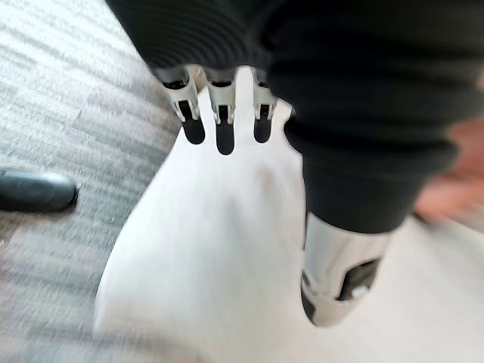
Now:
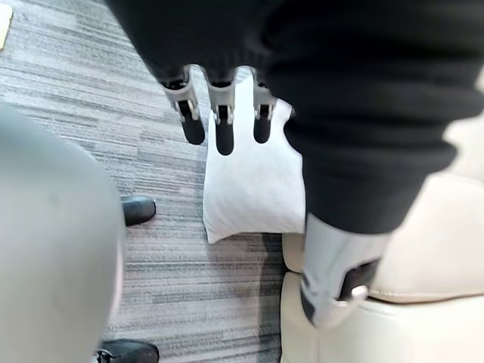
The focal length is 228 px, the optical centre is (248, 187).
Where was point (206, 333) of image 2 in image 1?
out of view
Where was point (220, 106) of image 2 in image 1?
on the gripper
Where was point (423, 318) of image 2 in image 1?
out of view
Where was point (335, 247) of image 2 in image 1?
on the gripper
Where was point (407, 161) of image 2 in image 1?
on the gripper
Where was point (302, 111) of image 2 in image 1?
on the gripper
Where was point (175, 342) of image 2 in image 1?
out of view
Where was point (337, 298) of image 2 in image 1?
on the gripper
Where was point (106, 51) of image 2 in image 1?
out of view
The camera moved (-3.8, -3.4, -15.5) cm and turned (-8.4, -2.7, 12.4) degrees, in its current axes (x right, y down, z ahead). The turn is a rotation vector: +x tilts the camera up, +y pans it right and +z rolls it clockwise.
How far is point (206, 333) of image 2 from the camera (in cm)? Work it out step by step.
Match in image 1: out of view, so can't triangulate
Depth by eye ≈ 57.1 cm
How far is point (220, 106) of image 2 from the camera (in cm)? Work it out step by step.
Match in image 1: it moves with the camera, so can't triangulate
Depth by eye ≈ 15.7 cm
